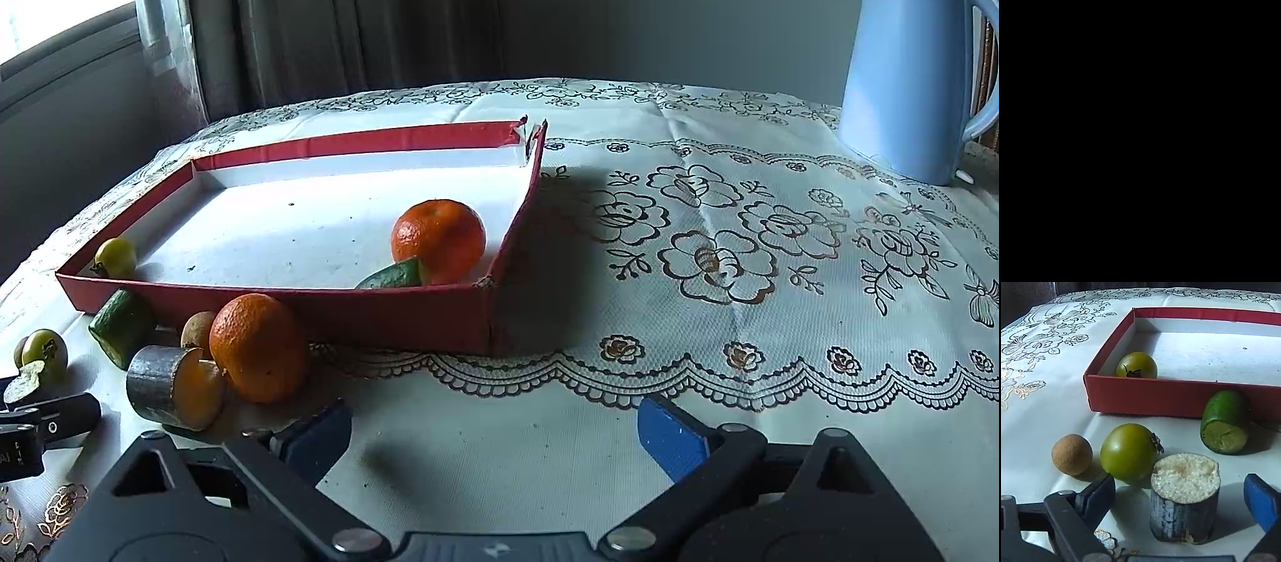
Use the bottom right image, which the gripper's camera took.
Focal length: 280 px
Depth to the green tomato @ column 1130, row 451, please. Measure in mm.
154 mm
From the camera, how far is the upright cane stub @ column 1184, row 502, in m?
0.117 m
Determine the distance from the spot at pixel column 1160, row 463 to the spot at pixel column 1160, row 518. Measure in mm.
28 mm
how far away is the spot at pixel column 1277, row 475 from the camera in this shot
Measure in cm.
16.0 cm
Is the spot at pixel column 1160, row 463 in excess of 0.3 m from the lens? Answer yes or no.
no
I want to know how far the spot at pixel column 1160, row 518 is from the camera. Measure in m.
0.126 m
